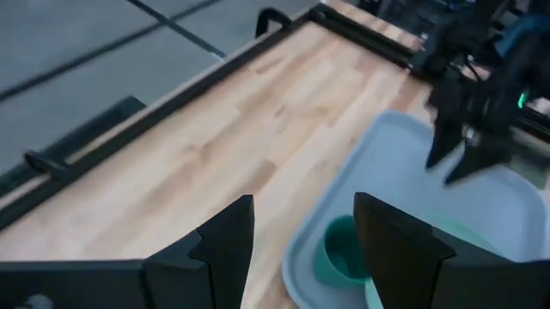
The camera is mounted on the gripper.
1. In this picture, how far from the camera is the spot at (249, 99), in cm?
59.1 centimeters
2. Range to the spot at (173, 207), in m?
0.429 meters
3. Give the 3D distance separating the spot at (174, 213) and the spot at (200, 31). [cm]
214.5 centimeters
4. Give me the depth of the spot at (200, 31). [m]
2.212 meters
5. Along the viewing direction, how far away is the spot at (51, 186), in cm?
40.7 centimeters
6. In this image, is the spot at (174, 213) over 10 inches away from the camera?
yes
